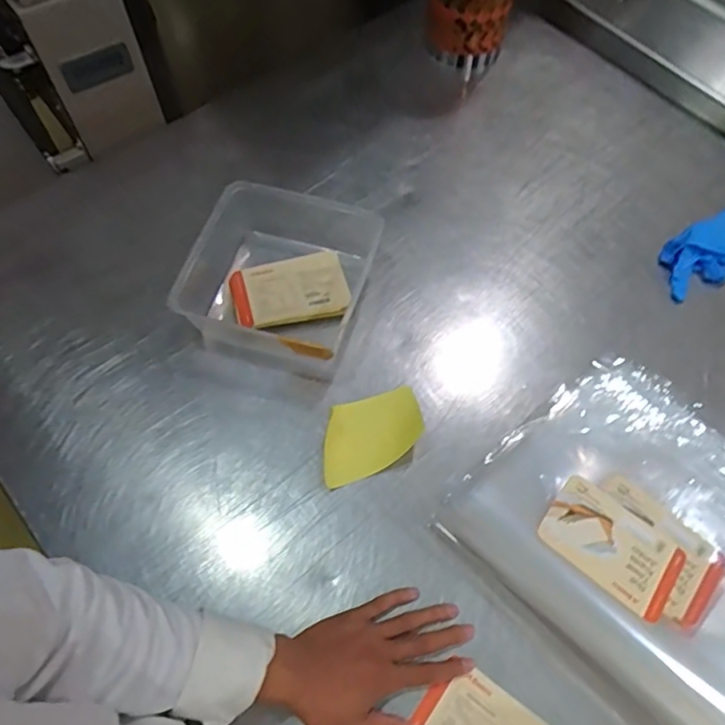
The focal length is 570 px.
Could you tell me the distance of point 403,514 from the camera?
22.88 inches

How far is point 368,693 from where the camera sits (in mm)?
471

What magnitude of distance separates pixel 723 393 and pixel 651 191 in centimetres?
30.0

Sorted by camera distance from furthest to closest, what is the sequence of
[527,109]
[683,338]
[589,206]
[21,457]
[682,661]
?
1. [527,109]
2. [589,206]
3. [683,338]
4. [21,457]
5. [682,661]

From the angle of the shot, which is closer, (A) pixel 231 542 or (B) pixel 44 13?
(A) pixel 231 542

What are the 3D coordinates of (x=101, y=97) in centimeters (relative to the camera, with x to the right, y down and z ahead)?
(-39.9, -40.4, 92.6)

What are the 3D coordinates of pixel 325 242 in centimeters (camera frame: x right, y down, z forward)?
(-4.7, -15.4, 76.2)

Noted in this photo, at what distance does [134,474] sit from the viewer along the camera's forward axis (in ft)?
1.97

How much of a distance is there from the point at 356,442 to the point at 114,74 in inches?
27.38

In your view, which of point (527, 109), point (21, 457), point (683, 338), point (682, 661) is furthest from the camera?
point (527, 109)

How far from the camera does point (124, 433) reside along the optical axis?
62.0cm

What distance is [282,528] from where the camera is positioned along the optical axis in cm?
57.6

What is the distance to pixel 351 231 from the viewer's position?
0.76 m

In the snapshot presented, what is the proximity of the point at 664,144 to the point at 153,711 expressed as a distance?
2.986ft

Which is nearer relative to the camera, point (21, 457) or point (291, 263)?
point (21, 457)

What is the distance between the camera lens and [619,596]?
500 mm

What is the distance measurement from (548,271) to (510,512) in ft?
1.09

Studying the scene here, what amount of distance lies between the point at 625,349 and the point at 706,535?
23.1cm

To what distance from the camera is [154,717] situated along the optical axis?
40.6cm

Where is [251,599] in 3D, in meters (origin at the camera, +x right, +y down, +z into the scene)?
(-0.106, 0.228, 0.540)

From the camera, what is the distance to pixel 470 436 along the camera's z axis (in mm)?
624

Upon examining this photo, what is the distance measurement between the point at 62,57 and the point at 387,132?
0.45 m
